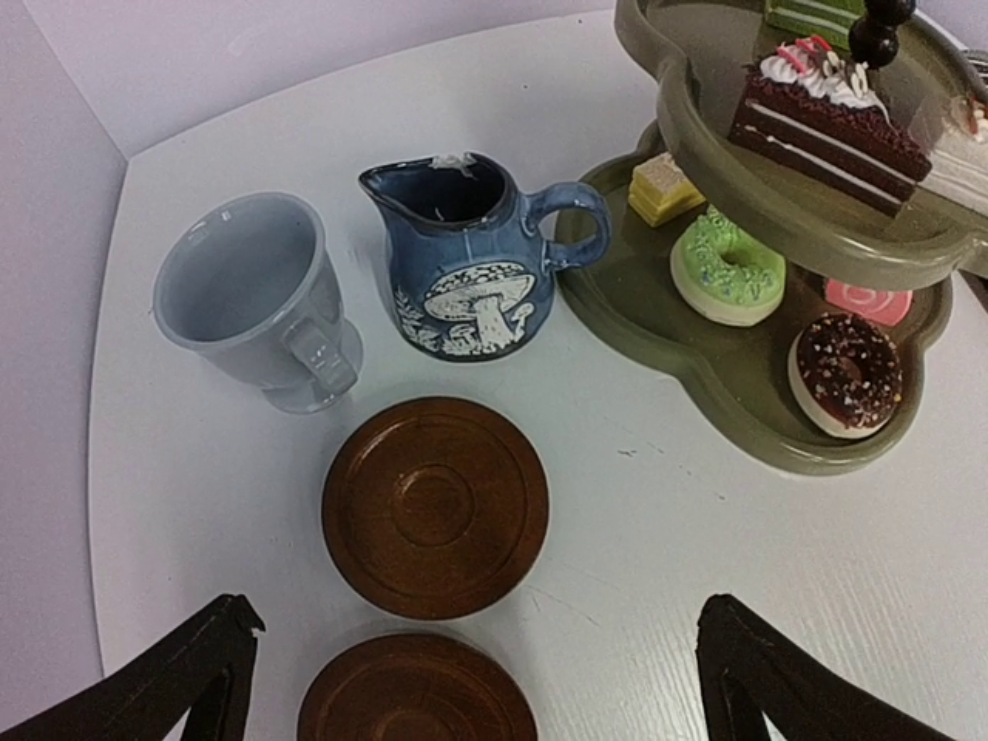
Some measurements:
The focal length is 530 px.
If a visual-servo error is the pale blue cup's pixel position minus the green iced doughnut at <729, 277>'s, does the x part of that error point left or right?
left
False or true: from the camera, it is false that the pale blue cup is right of the chocolate sprinkled doughnut at <849, 366>?
true
Which side edge of the image is the green iced doughnut at <729, 277> not close to, left or right?
left
